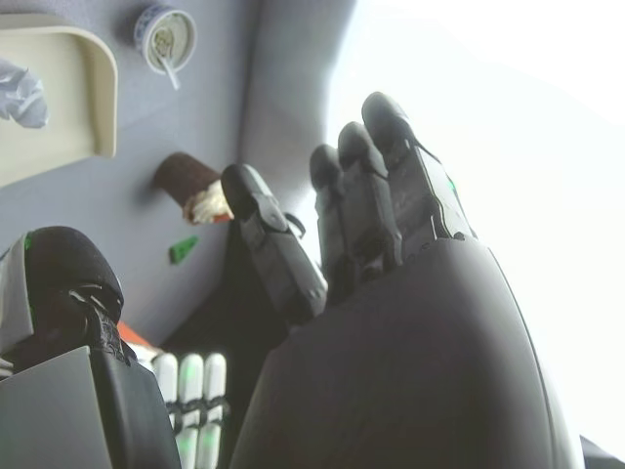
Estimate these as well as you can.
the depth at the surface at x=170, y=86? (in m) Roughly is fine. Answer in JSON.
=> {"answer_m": 0.26}
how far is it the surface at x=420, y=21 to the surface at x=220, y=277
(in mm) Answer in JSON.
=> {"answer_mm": 648}
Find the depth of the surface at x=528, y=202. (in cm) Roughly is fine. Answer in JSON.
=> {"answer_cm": 34}
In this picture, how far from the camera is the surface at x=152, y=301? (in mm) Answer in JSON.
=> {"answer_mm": 521}
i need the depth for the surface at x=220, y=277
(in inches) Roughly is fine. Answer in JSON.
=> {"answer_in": 30}
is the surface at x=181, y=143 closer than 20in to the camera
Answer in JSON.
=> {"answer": true}
